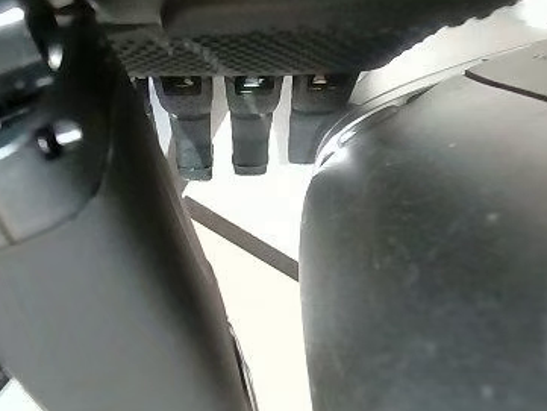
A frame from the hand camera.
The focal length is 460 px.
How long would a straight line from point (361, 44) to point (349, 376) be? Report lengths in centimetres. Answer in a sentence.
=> Taking depth into account, point (361, 44) and point (349, 376) are 5 cm apart.
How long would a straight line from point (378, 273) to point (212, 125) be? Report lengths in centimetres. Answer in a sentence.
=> Taking depth into account, point (378, 273) and point (212, 125) are 9 cm apart.
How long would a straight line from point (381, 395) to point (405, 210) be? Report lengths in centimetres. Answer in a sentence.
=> Taking depth into account, point (381, 395) and point (405, 210) are 3 cm apart.
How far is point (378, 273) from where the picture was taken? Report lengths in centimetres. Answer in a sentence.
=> Point (378, 273) is at a depth of 8 cm.
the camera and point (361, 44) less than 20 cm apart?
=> yes
